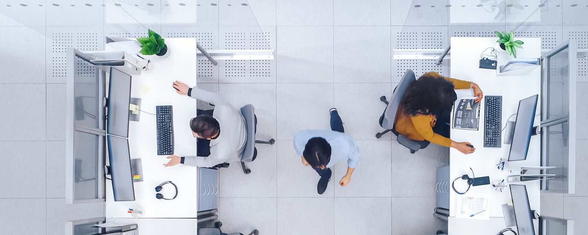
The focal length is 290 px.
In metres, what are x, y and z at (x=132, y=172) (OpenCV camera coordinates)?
(-1.36, 0.47, 2.43)

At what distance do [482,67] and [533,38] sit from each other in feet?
1.62

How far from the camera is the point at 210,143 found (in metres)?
2.38

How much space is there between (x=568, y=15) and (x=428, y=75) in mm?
1784

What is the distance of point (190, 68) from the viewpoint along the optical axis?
2.49 m

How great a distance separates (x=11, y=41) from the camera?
314 centimetres

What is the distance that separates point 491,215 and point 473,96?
3.22ft

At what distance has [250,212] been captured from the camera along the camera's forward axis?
3086 mm

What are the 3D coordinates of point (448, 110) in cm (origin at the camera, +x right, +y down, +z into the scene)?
(127, -5, 238)

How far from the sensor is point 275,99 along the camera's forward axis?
10.2ft

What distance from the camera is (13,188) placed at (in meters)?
3.09

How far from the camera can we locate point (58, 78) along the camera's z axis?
3139mm

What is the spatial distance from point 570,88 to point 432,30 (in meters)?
1.26

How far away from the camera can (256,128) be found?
3.09 m

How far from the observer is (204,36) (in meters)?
3.03

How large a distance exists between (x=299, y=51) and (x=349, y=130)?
101 centimetres

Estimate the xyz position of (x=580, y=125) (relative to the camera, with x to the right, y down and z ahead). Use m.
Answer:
(2.97, 0.08, 3.00)

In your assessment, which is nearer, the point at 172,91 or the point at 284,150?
the point at 172,91

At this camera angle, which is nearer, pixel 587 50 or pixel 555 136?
pixel 555 136

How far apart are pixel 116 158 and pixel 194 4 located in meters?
1.59

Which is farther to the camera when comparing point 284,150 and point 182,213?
point 284,150
